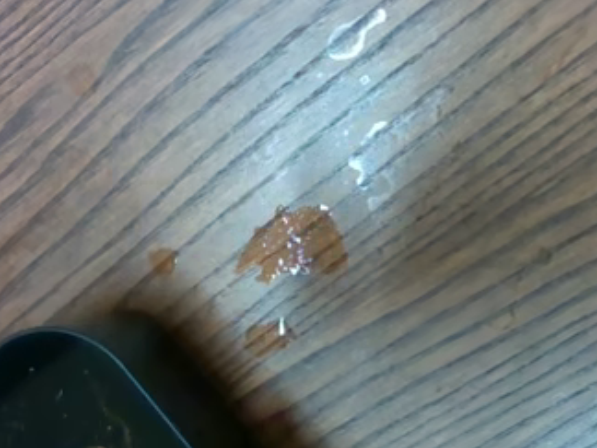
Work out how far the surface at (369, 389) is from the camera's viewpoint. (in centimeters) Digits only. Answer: 20.7
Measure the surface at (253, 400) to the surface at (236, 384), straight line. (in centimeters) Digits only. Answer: 0.8
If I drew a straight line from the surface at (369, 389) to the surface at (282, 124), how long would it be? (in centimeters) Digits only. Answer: 9.5
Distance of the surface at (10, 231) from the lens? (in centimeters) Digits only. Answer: 22.4
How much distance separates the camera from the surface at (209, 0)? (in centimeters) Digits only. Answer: 20.0
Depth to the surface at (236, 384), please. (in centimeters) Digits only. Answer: 21.6
